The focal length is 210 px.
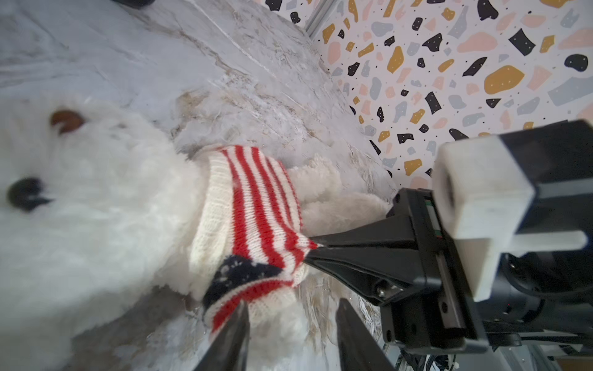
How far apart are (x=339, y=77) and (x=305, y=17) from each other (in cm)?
20.6

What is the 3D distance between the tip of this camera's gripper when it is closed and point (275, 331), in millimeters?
27

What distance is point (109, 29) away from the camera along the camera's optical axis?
0.239 meters

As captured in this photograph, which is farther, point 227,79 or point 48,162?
point 227,79

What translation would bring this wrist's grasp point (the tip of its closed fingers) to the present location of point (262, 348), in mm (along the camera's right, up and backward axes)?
(-15, -26, -18)

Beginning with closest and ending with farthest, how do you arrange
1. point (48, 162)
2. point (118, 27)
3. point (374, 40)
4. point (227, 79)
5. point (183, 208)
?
point (48, 162) < point (183, 208) < point (118, 27) < point (227, 79) < point (374, 40)

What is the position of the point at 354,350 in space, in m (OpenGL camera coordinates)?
(0.020, -0.047, -0.068)

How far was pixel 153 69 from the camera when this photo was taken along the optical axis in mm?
254

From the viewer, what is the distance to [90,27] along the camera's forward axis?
22.6 centimetres

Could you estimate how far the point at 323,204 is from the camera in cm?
19.6

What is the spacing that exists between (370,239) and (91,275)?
15.1cm

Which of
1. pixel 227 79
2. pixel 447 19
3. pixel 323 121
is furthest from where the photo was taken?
pixel 447 19

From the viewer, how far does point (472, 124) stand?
1.772 ft

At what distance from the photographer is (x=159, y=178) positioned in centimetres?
11.0

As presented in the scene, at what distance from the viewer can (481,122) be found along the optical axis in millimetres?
530

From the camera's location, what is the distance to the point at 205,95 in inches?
11.32

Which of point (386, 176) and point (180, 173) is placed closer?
point (180, 173)

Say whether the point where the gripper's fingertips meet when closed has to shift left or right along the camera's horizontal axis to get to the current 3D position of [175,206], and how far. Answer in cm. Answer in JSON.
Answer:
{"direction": "left", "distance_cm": 6.4}

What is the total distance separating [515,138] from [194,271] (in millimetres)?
156

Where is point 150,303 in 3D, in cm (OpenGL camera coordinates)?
(-11.0, -7.8, -16.2)

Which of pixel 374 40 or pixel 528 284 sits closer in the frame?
pixel 528 284

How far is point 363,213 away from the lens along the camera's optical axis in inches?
7.15

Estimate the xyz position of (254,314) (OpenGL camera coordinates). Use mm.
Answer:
(-20, -59, -112)

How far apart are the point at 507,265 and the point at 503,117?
22.17 inches

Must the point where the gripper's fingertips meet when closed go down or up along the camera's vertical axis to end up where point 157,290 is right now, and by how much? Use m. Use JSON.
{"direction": "down", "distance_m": 0.020}

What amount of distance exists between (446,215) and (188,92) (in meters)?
0.301

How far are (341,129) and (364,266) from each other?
440mm
